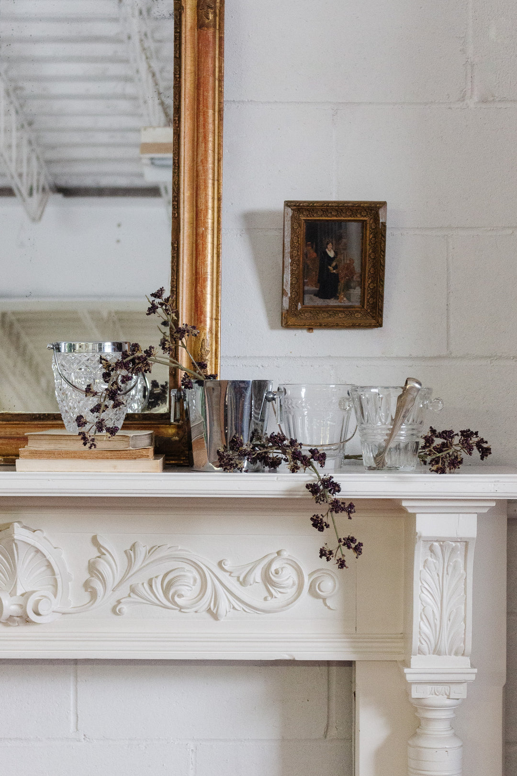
Does the glass ice bucket with handle seen at (87, 372) fit in 0.2 metres of space side to side? Answer in JSON. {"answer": true}
Using depth, how far is the silver ice bucket seen at (223, 416) from the glass ice bucket with handle seen at (87, 372) in meters? No need to be exact. Answer in JSON. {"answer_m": 0.2}
How far does the camera sit from the glass ice bucket with handle seen at (87, 372) in meters? No need to be exact. Answer in JSON. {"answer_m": 1.3}
